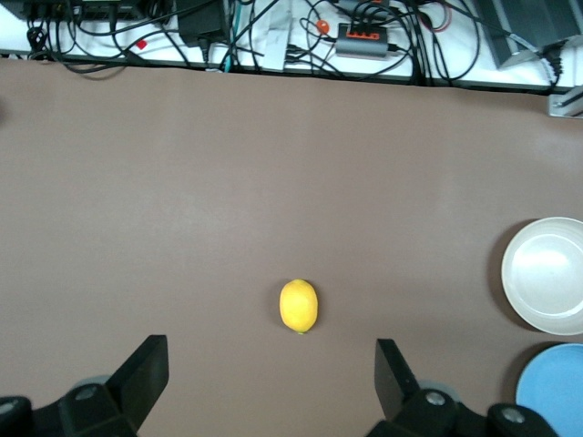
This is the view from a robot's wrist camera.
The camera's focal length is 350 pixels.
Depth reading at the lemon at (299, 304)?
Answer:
About 22.1 inches
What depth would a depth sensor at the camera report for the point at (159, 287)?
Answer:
About 24.7 inches
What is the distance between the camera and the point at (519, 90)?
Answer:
About 26.0 inches
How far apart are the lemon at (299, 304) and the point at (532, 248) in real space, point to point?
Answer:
About 16.4 inches
